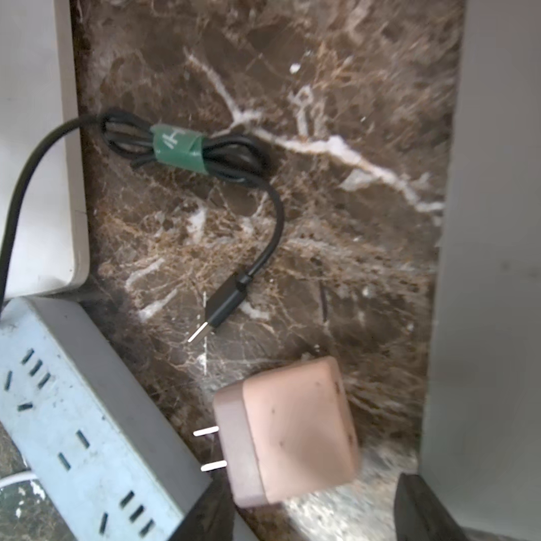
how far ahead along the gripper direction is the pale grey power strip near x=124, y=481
Around 25 millimetres.
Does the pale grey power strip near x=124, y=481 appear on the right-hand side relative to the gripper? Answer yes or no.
No.
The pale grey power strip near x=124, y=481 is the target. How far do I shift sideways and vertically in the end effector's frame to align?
74 millimetres to the left, 28 millimetres down.
